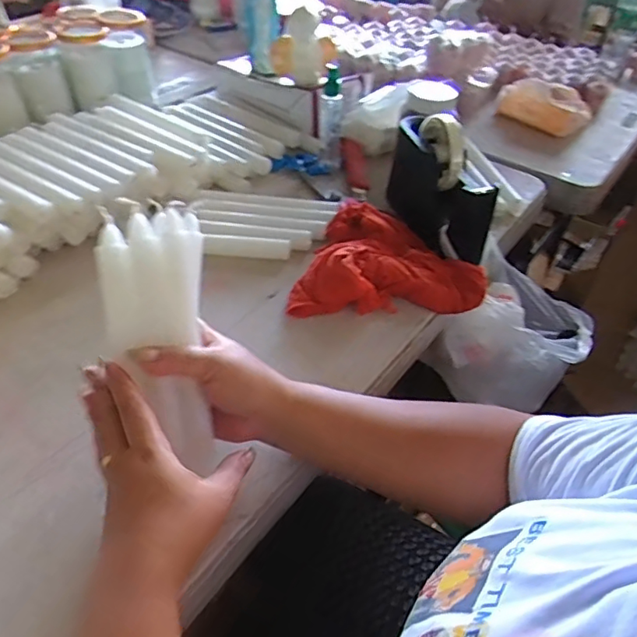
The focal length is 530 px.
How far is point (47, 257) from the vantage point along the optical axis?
1.960 feet

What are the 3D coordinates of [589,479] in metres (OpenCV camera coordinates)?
(0.157, 0.093, 0.309)

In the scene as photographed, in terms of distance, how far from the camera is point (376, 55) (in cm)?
104.0

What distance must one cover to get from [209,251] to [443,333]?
0.28 meters

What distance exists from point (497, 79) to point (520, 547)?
0.97 meters

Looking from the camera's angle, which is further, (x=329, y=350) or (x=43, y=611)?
(x=329, y=350)

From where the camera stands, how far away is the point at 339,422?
1.308 feet

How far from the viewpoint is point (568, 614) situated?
8.32 inches

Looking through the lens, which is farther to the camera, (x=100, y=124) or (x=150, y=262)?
(x=100, y=124)

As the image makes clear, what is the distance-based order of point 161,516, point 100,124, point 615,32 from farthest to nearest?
1. point 615,32
2. point 100,124
3. point 161,516

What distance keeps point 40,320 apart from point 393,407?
0.37 metres

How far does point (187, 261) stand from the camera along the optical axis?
15.93 inches

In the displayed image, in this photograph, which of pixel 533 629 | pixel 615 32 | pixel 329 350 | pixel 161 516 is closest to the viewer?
pixel 533 629

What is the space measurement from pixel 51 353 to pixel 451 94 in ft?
1.92

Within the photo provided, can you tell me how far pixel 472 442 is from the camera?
1.305 feet

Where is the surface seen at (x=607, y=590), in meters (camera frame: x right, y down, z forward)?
(0.114, 0.107, 0.210)

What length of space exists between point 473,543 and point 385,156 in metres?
0.61

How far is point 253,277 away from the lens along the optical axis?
587 mm

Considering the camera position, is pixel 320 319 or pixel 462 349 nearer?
pixel 320 319

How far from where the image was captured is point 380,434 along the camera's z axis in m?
0.40

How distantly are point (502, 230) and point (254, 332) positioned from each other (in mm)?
375

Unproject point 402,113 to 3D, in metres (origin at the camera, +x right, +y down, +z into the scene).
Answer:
(0.122, -0.300, 0.779)

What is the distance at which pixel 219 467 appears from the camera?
36.5 cm
